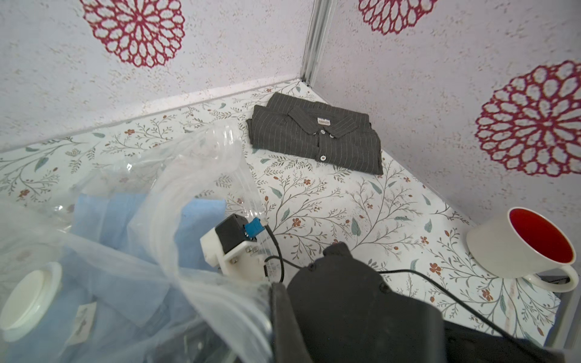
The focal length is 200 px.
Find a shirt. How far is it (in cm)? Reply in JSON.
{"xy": [323, 132], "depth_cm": 47.9}
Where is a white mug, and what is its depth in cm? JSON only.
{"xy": [497, 240], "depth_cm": 31.9}
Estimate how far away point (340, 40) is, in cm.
57.3
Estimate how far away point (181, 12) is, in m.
0.41
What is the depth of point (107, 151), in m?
0.40
